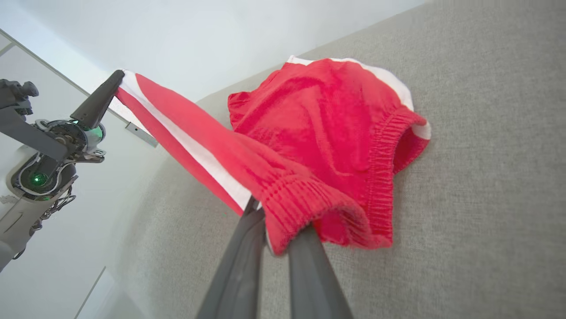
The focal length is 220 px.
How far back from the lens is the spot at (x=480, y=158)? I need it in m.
0.139 metres
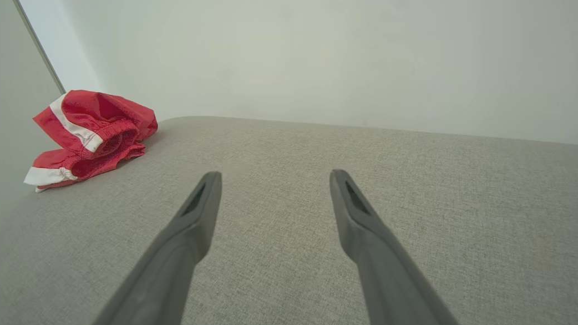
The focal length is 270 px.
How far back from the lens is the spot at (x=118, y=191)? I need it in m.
0.361 metres
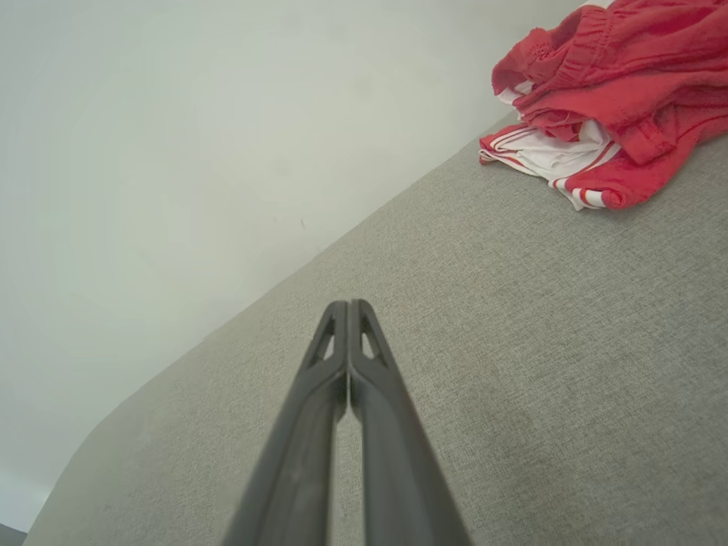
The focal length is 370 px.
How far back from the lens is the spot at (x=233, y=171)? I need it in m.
0.620 metres
